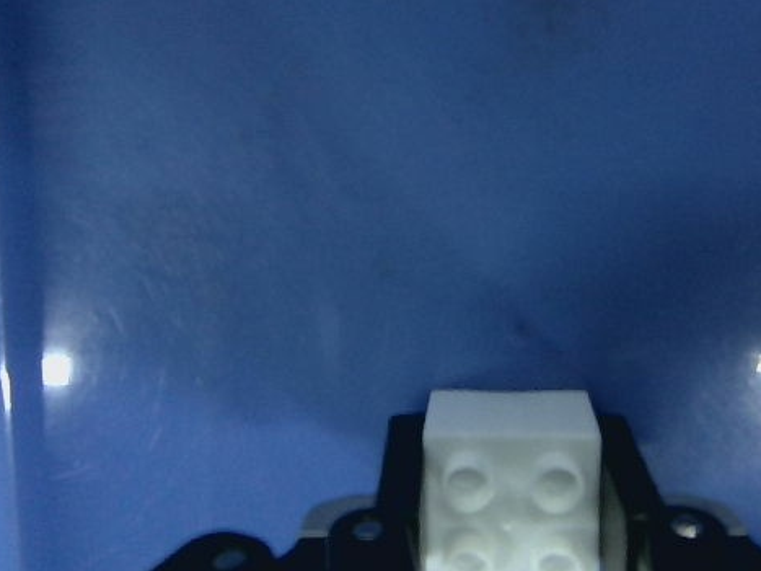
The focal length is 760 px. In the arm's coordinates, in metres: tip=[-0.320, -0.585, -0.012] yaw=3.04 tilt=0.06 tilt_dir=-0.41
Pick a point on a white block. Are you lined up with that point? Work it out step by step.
White block: at (512, 475)
Going straight down, the gripper lands at: (514, 455)
Gap right in the picture ≈ -0.001 m
Gap up in the picture ≈ 0.010 m, after correcting for the viewing angle (in raw pixels, the point is below the landing spot)
Picture right, in the arm's axes = (cos(yaw), sin(yaw)) = (cos(3.04), sin(3.04)) = (-0.995, 0.101)
Picture up, in the arm's axes = (-sin(yaw), cos(yaw)) = (-0.101, -0.995)
Move = gap right × picture right + gap up × picture up = -0.001 × (-0.995, 0.101) + 0.010 × (-0.101, -0.995) = (0.000, -0.010) m
New position = tip + move = (-0.320, -0.585) + (0.000, -0.010) = (-0.320, -0.595) m
Distance to move = √(0.000² + (-0.010)²) = 0.010 m
Lined up (within 0.02 m)? 0.010 < 0.02, so yes
